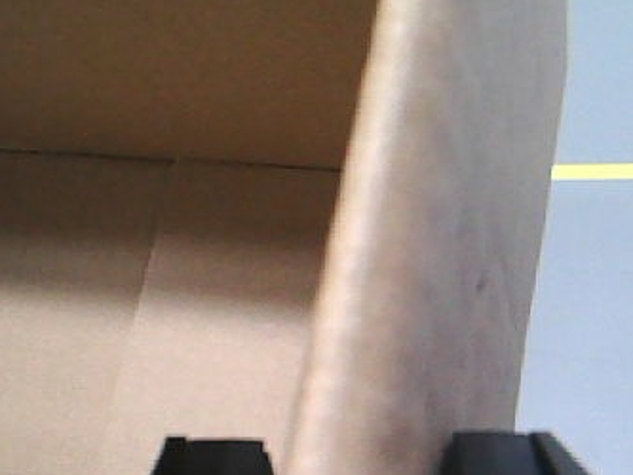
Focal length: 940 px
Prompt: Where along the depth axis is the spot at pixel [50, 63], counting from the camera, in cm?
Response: 31.1 centimetres

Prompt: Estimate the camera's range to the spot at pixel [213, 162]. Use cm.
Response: 38.0 centimetres

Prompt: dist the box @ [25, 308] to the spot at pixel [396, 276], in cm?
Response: 30.1 centimetres

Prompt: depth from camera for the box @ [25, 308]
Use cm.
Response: 37.0 centimetres

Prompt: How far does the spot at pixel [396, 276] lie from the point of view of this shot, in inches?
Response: 3.7 inches

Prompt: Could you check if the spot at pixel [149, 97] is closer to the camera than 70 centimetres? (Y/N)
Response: Y

